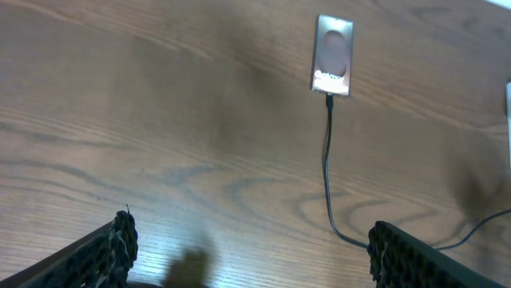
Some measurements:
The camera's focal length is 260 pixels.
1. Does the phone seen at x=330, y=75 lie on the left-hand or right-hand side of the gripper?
right
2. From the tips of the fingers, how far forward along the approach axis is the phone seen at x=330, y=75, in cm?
42.6 cm
